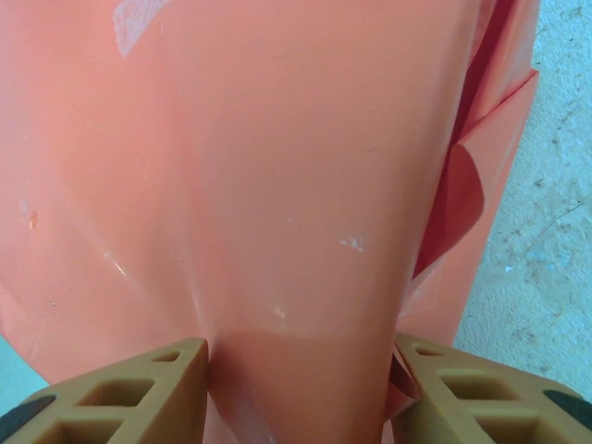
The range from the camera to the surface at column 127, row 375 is 2.8in.
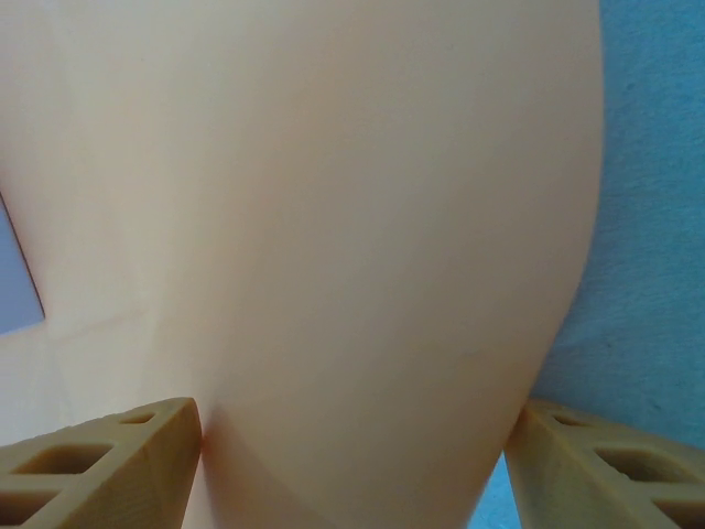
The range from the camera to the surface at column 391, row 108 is 3.5in.
